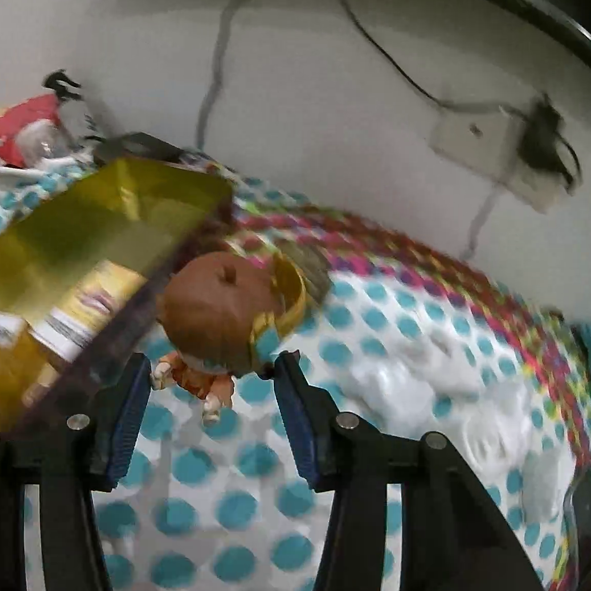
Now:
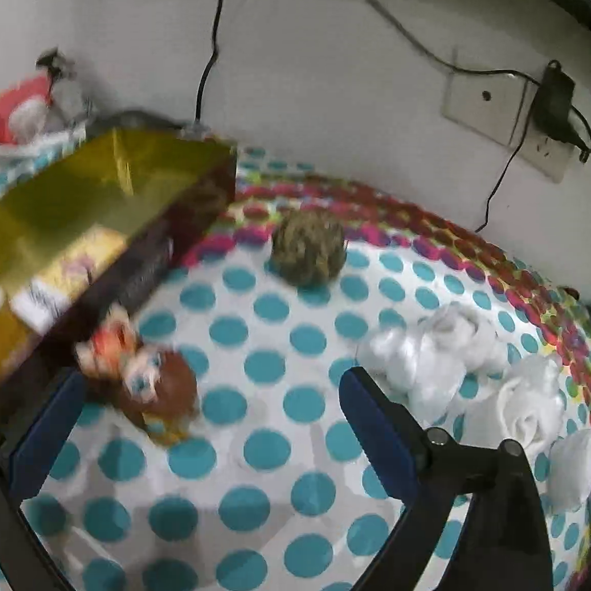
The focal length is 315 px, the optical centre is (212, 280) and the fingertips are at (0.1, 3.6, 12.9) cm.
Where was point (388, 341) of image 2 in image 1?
[366, 366]
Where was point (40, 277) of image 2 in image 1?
[57, 305]
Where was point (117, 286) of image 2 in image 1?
[129, 316]
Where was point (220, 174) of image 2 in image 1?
[222, 208]
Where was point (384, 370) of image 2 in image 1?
[362, 393]
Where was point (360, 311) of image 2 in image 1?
[344, 339]
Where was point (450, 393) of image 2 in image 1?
[420, 413]
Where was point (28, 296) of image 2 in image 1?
[48, 323]
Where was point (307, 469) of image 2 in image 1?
[292, 478]
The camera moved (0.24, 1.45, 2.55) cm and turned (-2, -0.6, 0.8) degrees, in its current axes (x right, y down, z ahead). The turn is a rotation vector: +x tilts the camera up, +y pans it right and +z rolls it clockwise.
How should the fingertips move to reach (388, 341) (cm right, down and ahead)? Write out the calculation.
Same point in image 1: (366, 366)
Lens distortion: too large to triangulate
Depth: about 16.0 cm
Right of the camera: about 10.3 cm
Down from the camera: about 3.5 cm
From the fingertips = (right, down, depth) - fingertips = (10.3, 3.5, 16.0) - (0.1, 3.6, 12.9) = (10.2, -0.1, 3.1) cm
Between the fingers? no
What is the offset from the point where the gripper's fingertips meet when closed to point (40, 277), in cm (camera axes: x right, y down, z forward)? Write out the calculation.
Same point in image 1: (57, 305)
Lens distortion: too large to triangulate
Depth: about 17.9 cm
Right of the camera: about -10.9 cm
Down from the camera: about -0.2 cm
From the fingertips = (right, down, depth) - fingertips = (-10.9, -0.2, 17.9) - (0.1, 3.6, 12.9) = (-11.0, -3.8, 5.0) cm
Between the fingers? no
